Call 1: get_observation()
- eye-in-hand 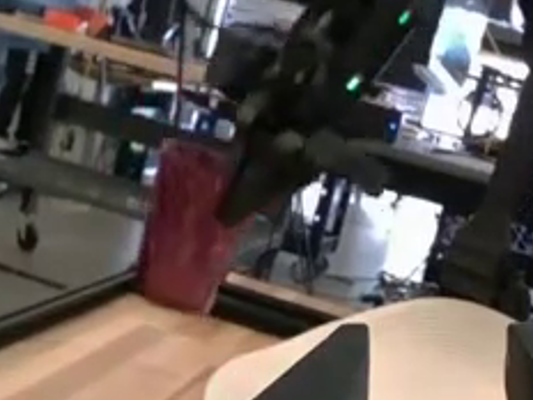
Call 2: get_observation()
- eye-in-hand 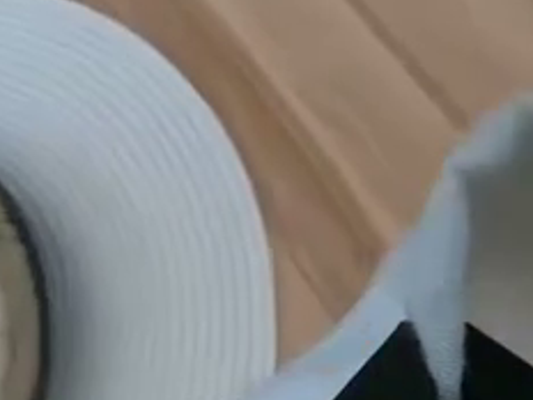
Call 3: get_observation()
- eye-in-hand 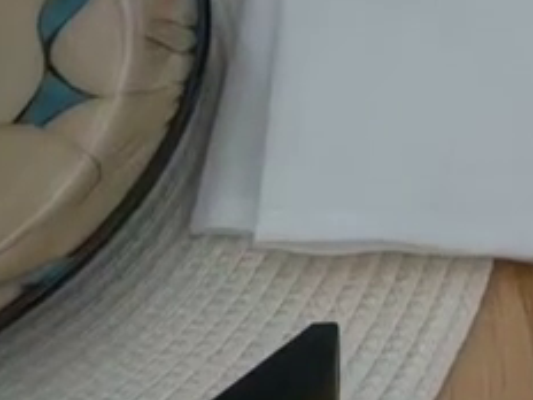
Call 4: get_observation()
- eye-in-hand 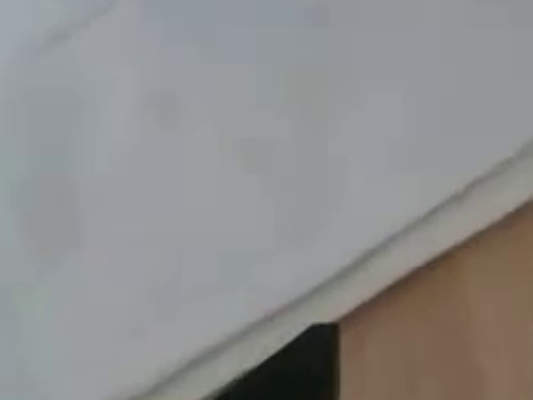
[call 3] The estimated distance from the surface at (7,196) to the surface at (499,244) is 12.9 cm.
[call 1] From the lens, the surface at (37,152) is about 369.5 cm away.
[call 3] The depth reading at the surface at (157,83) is 21.2 cm.
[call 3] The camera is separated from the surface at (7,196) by 20.4 cm.
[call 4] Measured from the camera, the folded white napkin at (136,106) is 22.1 cm away.
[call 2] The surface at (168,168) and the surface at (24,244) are 6.5 cm apart.
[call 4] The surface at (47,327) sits 17.6 cm from the camera.
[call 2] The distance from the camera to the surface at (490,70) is 30.7 cm.
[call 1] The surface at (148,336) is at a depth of 69.8 cm.
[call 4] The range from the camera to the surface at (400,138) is 19.6 cm.
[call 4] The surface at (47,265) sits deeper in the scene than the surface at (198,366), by 2.5 cm.
